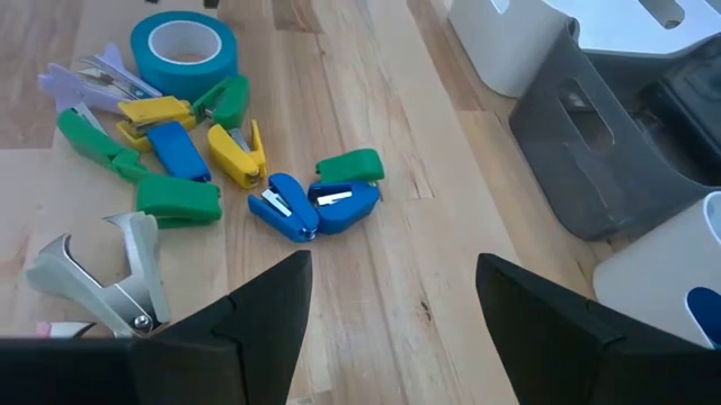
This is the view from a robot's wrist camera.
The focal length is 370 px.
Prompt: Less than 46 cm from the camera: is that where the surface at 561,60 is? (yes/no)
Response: Yes.

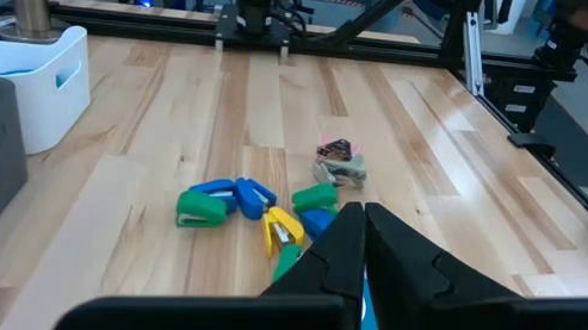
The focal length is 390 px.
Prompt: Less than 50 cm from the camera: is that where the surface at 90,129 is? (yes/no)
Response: Yes.

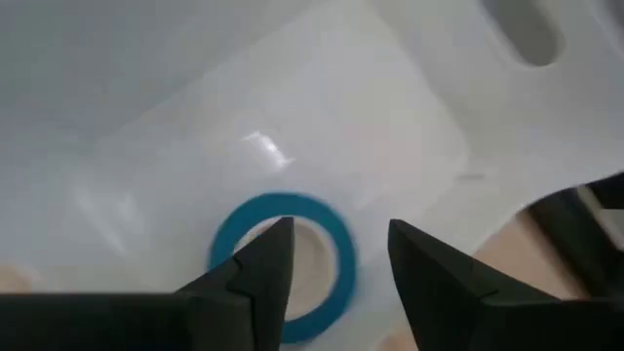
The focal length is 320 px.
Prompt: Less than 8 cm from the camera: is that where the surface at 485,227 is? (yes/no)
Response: No.

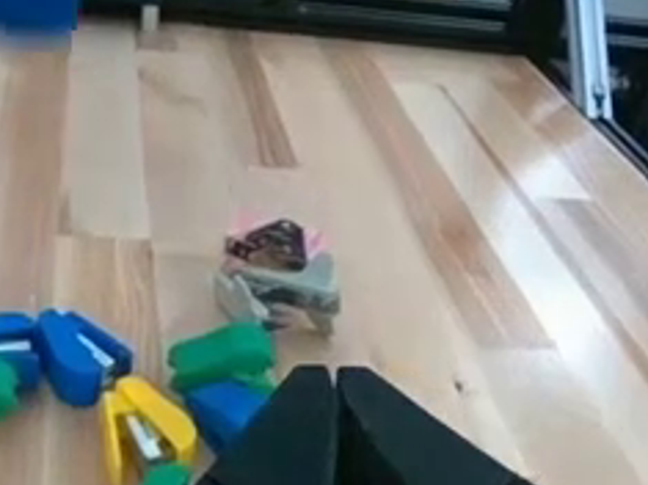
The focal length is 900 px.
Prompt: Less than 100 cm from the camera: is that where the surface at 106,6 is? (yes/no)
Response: Yes.

